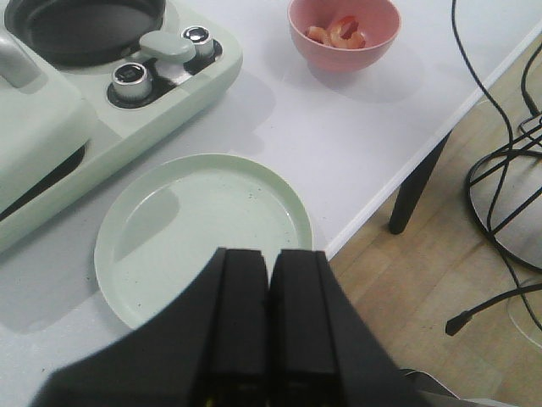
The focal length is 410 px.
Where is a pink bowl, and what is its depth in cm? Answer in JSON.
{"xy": [377, 16], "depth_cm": 52.6}
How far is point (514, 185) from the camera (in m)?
1.489
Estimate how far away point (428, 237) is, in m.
1.344
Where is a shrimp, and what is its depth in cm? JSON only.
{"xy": [345, 36], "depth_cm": 53.8}
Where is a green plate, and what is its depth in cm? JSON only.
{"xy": [198, 203], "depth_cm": 39.8}
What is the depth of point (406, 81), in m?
0.520
